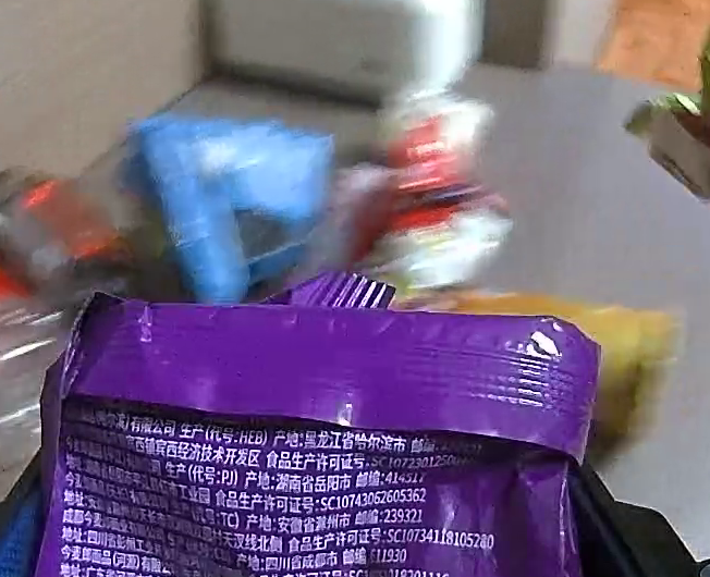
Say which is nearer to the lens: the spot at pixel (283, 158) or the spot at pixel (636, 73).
spot at pixel (283, 158)

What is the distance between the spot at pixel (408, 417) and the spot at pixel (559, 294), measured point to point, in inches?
9.7

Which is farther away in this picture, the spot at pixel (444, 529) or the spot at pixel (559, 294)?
spot at pixel (559, 294)

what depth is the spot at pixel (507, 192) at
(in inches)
14.5

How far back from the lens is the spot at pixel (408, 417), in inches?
3.4

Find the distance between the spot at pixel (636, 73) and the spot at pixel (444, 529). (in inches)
45.4

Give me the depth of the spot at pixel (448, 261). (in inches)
9.3

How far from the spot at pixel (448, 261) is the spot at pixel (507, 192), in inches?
5.9

